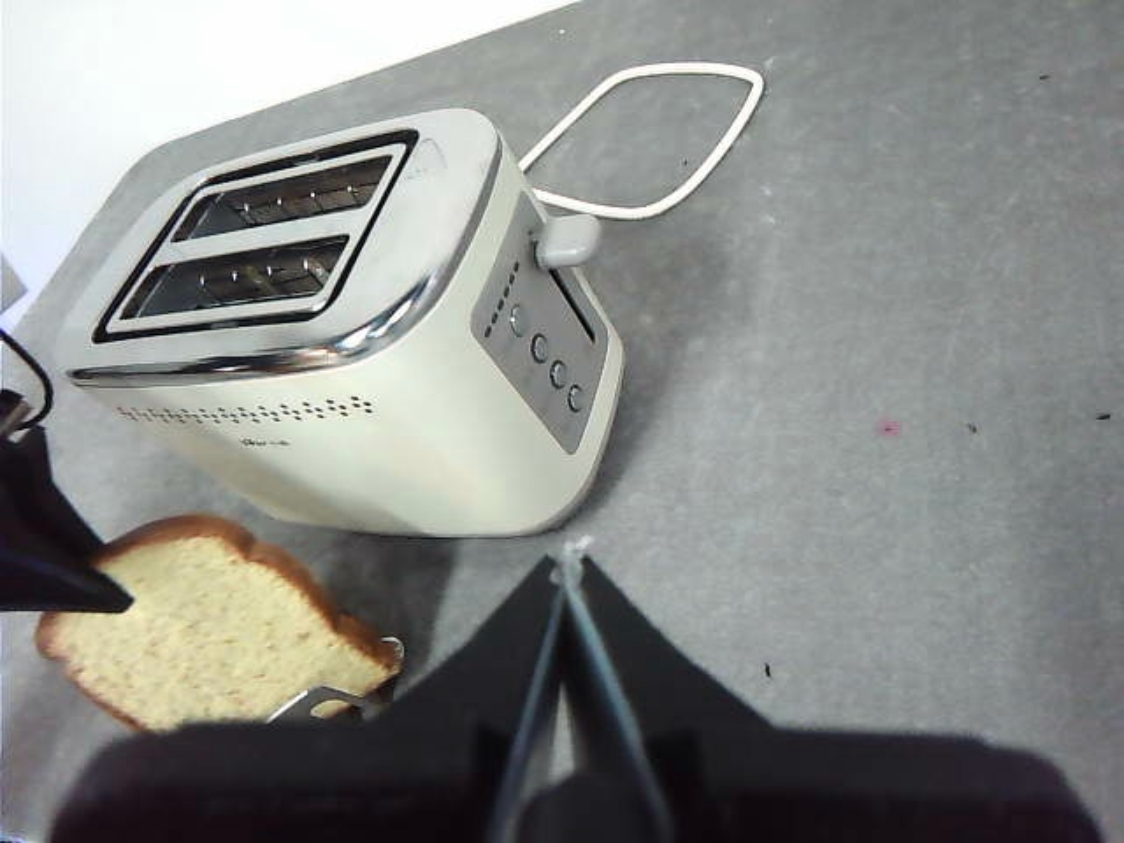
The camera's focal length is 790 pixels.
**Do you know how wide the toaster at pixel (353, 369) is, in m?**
0.293

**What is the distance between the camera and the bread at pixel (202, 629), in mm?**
341

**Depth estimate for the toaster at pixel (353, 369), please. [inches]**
12.4

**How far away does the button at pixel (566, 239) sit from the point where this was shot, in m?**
0.360

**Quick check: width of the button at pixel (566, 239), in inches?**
1.1

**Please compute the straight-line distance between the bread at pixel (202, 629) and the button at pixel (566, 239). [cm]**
23.3

